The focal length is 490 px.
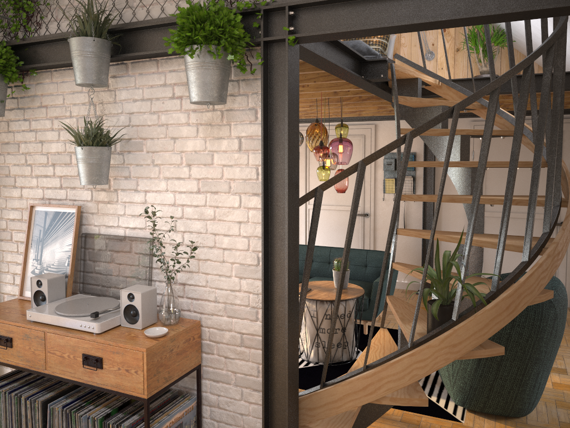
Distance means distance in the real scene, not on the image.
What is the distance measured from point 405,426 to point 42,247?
8.64 feet

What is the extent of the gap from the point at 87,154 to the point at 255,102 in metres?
0.92

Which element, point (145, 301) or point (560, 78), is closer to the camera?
point (145, 301)

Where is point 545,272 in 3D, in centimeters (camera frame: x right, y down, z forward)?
(132, 40, 250)

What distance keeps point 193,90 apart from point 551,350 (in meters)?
2.88

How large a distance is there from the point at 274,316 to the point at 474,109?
101 inches

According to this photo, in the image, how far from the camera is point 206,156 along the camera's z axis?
8.36 feet

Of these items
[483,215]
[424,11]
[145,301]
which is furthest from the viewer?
[483,215]

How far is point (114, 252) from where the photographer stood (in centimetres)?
283

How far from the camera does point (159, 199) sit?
2.69 m

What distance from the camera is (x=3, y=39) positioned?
9.97 ft

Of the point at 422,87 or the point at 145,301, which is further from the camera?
the point at 422,87

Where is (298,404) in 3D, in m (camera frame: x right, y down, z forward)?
(0.07, 1.05, 2.45)

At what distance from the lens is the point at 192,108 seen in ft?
8.42

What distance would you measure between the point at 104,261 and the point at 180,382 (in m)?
0.81

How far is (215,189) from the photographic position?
254cm

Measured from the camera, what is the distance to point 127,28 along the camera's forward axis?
259 cm

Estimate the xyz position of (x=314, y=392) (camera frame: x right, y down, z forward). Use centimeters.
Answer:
(15, 102, 253)

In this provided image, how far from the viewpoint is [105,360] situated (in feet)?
7.57

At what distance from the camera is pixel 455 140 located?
3561 mm

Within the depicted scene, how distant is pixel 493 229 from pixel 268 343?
15.9 feet

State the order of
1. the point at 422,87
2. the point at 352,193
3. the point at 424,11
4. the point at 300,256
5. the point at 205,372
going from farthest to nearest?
the point at 352,193 → the point at 300,256 → the point at 422,87 → the point at 205,372 → the point at 424,11

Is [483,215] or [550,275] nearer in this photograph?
[550,275]
